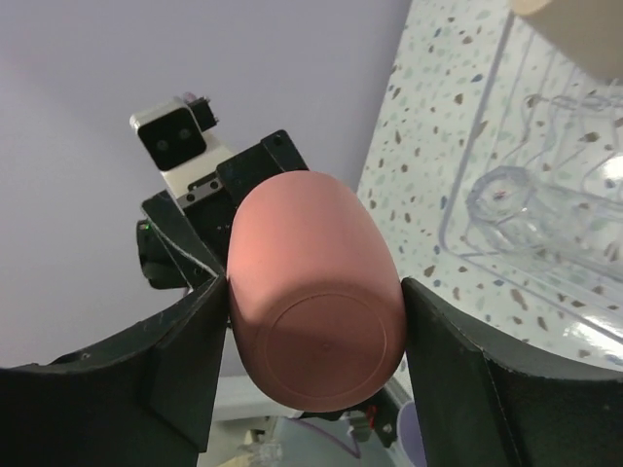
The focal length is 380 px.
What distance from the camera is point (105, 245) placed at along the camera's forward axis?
0.692 meters

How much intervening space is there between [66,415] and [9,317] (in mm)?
816

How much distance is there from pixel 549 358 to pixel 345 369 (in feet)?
0.207

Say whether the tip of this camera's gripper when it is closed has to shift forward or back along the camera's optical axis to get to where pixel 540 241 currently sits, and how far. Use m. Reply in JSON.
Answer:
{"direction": "forward", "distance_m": 0.225}

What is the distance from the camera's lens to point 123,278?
0.724 m

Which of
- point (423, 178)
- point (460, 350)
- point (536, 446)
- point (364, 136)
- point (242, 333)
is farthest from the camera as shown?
point (364, 136)

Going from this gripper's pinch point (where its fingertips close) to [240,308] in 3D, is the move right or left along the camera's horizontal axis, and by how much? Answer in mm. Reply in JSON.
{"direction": "left", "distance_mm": 23}

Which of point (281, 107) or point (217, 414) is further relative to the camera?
point (281, 107)

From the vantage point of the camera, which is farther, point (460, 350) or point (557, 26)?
point (557, 26)

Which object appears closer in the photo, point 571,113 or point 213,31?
point 571,113

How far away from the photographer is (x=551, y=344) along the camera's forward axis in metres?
0.418

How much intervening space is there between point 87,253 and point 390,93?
2.103 ft

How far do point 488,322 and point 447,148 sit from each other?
0.268 metres

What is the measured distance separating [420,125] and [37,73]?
0.605 meters

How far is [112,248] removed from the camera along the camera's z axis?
27.51 inches

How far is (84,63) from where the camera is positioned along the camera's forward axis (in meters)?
0.586

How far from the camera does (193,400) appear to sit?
100 mm

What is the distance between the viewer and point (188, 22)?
2.033 feet

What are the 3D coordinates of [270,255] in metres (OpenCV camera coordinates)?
(-0.016, 0.005, 0.123)

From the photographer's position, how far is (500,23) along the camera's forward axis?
0.522 m

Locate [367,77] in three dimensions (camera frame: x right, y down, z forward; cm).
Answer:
(9.8, -32.7, 77.0)

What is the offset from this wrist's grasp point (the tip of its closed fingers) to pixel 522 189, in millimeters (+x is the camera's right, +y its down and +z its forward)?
(183, -63, 191)

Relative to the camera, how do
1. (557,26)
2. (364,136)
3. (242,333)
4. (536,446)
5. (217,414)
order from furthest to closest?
(364,136)
(217,414)
(557,26)
(242,333)
(536,446)

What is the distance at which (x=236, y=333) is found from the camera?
12.1 cm

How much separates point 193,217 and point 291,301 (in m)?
0.195

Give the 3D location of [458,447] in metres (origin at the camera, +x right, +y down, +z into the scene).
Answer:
(0.031, 0.046, 0.084)

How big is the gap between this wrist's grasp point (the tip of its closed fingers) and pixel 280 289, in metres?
0.040
